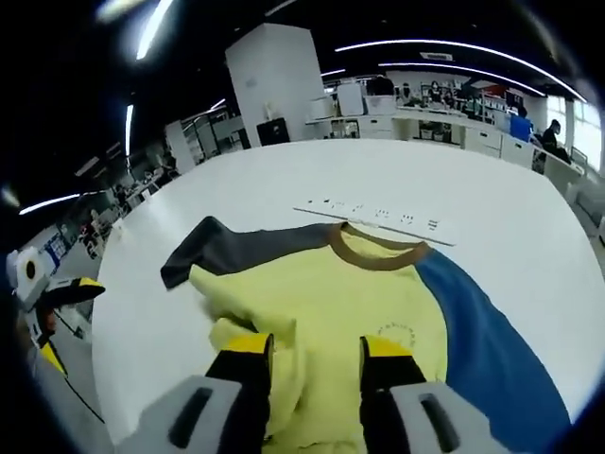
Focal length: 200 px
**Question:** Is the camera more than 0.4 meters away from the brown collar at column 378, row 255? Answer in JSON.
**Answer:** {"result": false}

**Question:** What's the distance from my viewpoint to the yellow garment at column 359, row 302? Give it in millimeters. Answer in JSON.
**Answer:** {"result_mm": 193}

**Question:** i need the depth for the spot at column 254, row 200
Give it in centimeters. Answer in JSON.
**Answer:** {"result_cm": 45.9}

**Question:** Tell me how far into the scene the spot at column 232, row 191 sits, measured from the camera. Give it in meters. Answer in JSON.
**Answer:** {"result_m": 0.565}

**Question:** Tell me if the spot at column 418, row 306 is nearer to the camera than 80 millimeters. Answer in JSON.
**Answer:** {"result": false}

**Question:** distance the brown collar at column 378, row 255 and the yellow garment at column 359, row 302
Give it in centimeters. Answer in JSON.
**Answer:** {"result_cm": 7.2}

